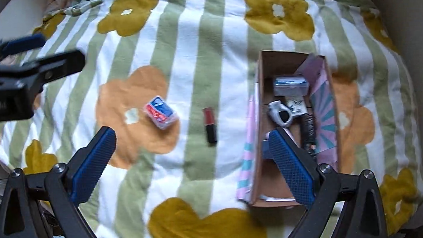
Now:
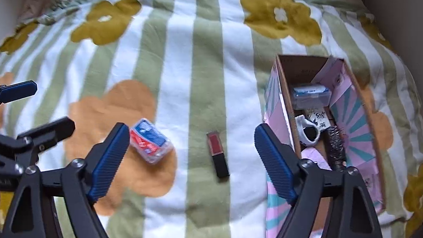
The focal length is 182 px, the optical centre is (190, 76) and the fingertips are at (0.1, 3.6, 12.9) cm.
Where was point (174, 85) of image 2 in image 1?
[182, 70]
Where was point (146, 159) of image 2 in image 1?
[157, 126]
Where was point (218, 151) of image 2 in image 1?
[209, 122]
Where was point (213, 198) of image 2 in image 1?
[203, 158]
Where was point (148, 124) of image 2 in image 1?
[160, 100]
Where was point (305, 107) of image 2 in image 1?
[285, 94]
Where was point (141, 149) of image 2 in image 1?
[154, 118]
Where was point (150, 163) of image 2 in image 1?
[160, 128]
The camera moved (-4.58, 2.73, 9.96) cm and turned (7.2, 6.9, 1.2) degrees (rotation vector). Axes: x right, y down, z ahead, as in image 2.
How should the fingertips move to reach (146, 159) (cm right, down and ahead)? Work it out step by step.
In image 1: (157, 126)
Lens distortion: too large to triangulate
Estimated depth ~ 26.3 cm
Right of the camera ~ -7.1 cm
Down from the camera ~ 13.3 cm
Offset = (right, down, depth) - fingertips = (-7.1, 13.3, 26.3) - (0.1, 3.6, 12.9) = (-7.2, 9.7, 13.4) cm
Between the fingers? no
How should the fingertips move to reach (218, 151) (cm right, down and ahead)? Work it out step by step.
In image 1: (209, 122)
Lens distortion: too large to triangulate
Estimated depth ~ 27.4 cm
Right of the camera ~ 4.4 cm
Down from the camera ~ 12.1 cm
Offset = (right, down, depth) - fingertips = (4.4, 12.1, 27.4) - (0.1, 3.6, 12.9) = (4.3, 8.5, 14.5) cm
Between the fingers? no
